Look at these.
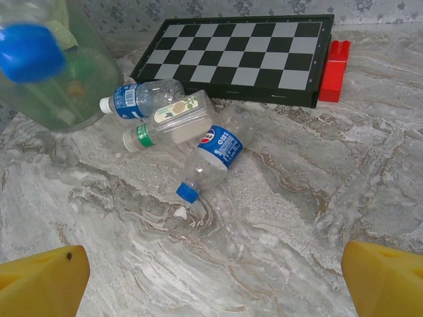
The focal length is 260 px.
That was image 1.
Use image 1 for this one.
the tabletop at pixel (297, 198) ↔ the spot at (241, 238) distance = 9 cm
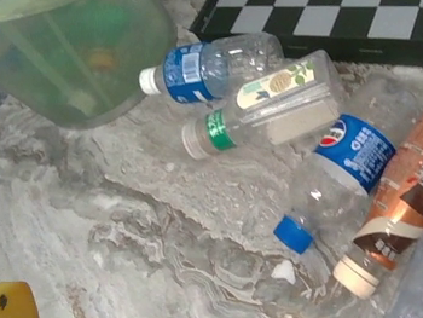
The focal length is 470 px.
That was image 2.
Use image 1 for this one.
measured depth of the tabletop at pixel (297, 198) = 35 cm
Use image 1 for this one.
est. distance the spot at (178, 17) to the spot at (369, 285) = 68 cm
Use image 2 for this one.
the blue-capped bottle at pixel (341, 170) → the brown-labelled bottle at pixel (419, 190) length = 6 cm
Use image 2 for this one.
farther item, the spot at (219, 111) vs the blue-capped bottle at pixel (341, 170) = the spot at (219, 111)
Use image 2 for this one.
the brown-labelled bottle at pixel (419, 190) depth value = 32 cm
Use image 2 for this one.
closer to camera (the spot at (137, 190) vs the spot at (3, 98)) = the spot at (137, 190)
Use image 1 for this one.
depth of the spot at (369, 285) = 8 cm
